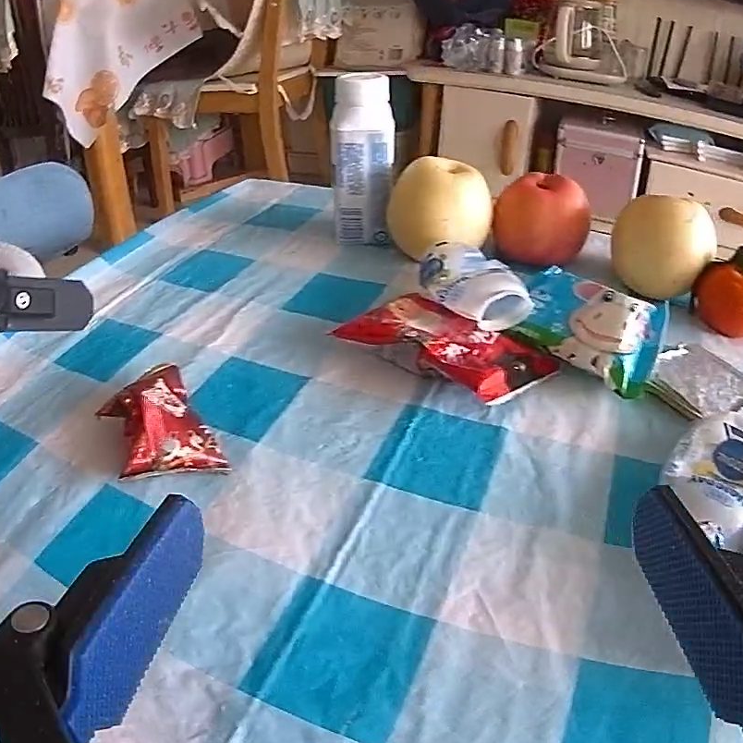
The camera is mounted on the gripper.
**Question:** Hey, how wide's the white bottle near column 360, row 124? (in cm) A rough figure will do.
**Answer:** 5 centimeters wide.

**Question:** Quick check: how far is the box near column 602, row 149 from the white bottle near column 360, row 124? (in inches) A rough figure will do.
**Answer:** I get 41 inches.

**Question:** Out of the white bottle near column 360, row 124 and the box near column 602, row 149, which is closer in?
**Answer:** The white bottle, by the look of it.

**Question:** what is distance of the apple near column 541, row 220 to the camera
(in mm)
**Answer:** 401 millimeters or so.

